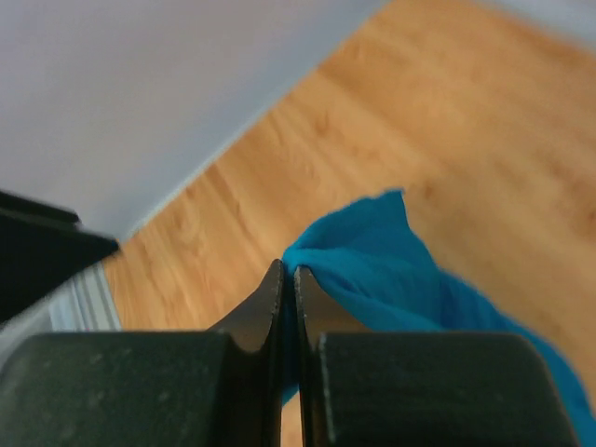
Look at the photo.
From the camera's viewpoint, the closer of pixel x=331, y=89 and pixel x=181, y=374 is pixel x=181, y=374.
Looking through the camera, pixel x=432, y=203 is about 41.9 centimetres away.
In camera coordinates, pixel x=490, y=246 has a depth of 37.6 centimetres.
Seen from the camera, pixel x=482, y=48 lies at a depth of 46.2 centimetres.
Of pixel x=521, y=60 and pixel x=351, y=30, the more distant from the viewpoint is pixel x=351, y=30.
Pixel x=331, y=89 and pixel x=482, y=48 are 20.7 centimetres apart.
